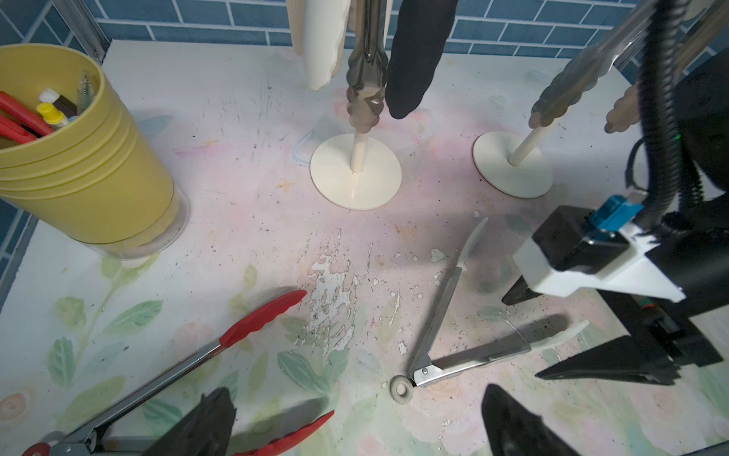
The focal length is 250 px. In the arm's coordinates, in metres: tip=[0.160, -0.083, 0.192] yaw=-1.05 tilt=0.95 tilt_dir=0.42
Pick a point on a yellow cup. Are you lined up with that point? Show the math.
Yellow cup: at (87, 178)
Going straight down, the gripper lands at: (330, 385)
Gap right in the image ≈ -0.199 m
Gap up in the image ≈ 0.135 m
Image right, in the arm's axes = (cos(yaw), sin(yaw)) = (cos(-1.05), sin(-1.05)) = (0.498, -0.867)
Image up, in the arm's axes = (-sin(yaw), cos(yaw)) = (0.867, 0.498)
Move = gap right · image right + gap up · image up = -0.199 · (0.498, -0.867) + 0.135 · (0.867, 0.498) = (0.018, 0.240) m
Target = tip + move = (0.160, -0.083) + (0.018, 0.240) = (0.178, 0.157) m
Length of the move = √(0.018² + 0.240²) = 0.241 m
Lined up (within 0.02 m)? 0.241 ≥ 0.02, so no
